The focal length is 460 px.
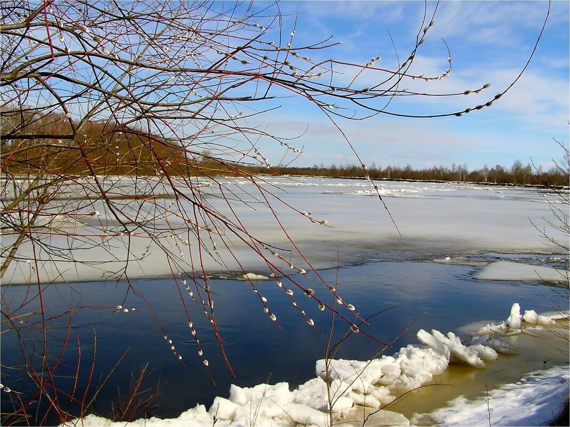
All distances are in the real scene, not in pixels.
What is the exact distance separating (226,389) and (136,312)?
2.34 m

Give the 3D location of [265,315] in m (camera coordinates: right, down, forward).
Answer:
(-0.27, 1.44, 6.47)

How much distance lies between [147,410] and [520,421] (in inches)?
130

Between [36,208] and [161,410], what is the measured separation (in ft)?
6.89

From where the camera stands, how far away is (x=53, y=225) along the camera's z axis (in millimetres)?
4238

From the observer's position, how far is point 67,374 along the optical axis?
4660mm

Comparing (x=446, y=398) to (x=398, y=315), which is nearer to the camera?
(x=446, y=398)

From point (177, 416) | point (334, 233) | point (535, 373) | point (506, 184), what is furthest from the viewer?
point (506, 184)

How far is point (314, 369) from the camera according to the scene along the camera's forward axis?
489 cm

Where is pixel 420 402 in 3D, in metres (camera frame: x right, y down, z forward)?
(1.31, 1.83, 4.46)

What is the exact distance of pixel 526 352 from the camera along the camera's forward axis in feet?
18.9

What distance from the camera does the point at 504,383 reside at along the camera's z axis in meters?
4.82

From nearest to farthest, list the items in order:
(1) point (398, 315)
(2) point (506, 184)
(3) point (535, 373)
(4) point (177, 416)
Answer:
(4) point (177, 416) < (3) point (535, 373) < (1) point (398, 315) < (2) point (506, 184)

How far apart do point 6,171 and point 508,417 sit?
4316mm

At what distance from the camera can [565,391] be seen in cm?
445

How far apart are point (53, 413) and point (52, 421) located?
0.15 m

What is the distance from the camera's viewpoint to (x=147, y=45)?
2.47 meters

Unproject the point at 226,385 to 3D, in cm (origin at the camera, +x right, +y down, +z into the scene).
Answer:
(-58, 169, 451)

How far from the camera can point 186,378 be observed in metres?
4.59

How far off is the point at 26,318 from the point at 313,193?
24.8 m

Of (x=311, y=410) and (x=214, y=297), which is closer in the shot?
(x=311, y=410)

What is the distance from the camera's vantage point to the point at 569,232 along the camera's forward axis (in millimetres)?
6648
